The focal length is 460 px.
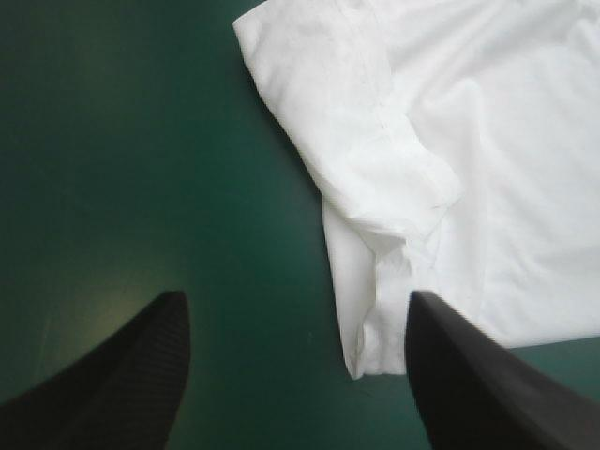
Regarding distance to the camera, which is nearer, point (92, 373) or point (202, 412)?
point (92, 373)

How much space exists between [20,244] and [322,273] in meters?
0.219

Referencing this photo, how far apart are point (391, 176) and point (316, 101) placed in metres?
0.074

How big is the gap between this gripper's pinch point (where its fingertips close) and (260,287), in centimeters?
20.8

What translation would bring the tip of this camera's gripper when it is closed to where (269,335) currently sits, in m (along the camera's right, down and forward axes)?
(-0.020, 0.060, 0.198)

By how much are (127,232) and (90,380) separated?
273 mm

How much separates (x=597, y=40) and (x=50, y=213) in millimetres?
415

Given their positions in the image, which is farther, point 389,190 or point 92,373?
point 389,190

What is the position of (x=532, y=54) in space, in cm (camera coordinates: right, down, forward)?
(16.9, -10.6, 33.6)

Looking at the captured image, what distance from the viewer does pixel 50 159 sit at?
34.7 cm

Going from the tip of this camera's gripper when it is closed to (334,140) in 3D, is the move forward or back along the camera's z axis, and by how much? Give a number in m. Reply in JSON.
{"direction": "forward", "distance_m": 0.191}

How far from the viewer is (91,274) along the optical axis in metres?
0.332

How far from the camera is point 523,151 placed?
1.074 feet

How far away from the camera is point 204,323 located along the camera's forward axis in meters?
0.322

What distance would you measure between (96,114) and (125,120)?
23mm

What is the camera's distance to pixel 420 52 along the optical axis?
34.0cm

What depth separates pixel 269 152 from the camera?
0.339 meters

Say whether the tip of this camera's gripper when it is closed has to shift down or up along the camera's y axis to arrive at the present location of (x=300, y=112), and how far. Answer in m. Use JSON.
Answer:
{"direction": "up", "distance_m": 0.092}

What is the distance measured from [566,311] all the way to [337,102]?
8.10 inches

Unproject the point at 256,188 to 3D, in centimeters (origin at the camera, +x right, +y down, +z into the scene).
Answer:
(-2.9, -1.0, 33.5)

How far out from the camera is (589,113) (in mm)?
329

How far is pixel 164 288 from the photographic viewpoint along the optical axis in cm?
32.8

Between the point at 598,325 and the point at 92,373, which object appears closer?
the point at 92,373

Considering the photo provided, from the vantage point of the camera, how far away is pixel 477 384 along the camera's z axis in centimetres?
7.8

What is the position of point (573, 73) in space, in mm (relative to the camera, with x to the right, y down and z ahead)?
(197, -92, 334)
